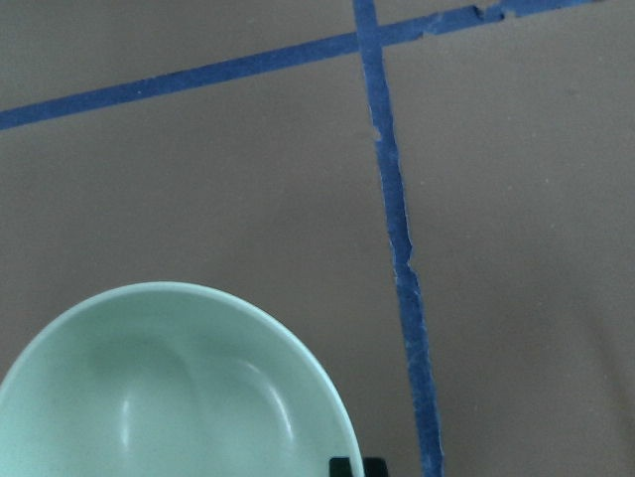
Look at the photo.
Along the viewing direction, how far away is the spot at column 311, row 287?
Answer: Looks like 202 millimeters.
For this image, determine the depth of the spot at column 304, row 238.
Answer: Its depth is about 205 millimeters.
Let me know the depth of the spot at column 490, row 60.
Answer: 198 millimeters or so.
